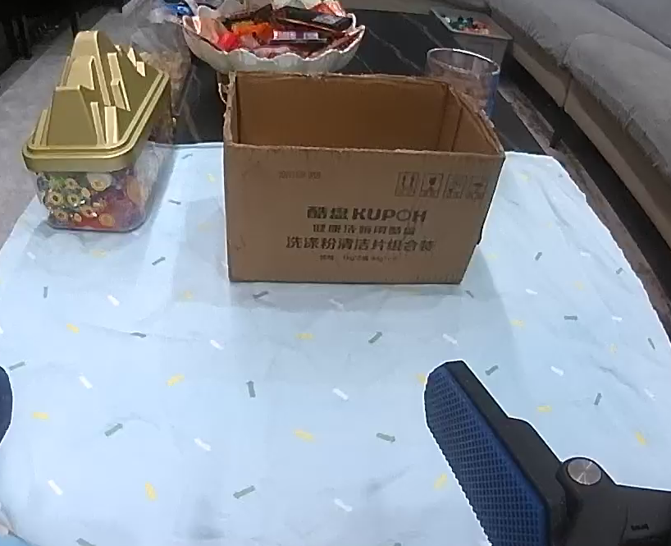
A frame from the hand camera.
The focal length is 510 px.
Between point (39, 395) and point (525, 93), what's closest to the camera? Tell me briefly. Answer: Going with point (39, 395).
Does point (265, 413) lie beyond 20 cm of the camera? (yes/no) Answer: yes
Which one is closer to the lens, point (23, 489) or point (489, 301), in this image? Answer in a sentence. Answer: Point (23, 489) sits closer.
